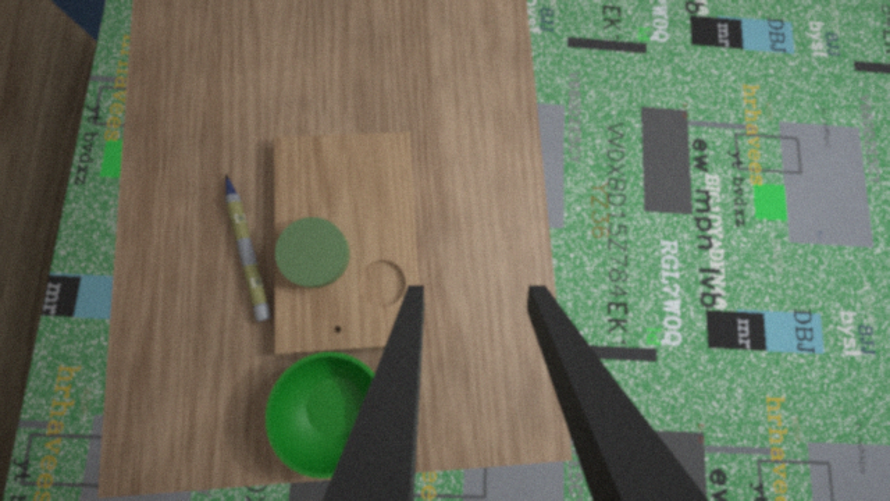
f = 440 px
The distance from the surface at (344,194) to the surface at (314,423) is 17.0cm.
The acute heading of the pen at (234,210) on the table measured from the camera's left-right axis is 72 degrees.
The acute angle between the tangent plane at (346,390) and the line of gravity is 89 degrees.
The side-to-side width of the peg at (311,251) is 5.0cm.
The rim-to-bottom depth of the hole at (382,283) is 0.5cm.
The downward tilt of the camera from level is 80 degrees.
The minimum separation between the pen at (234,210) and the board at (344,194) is 0.6cm.
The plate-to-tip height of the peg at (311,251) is 1.6cm.
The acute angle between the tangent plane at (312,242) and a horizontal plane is 0 degrees.
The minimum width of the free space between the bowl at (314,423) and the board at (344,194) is 0.5cm.
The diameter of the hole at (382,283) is 3.5cm.
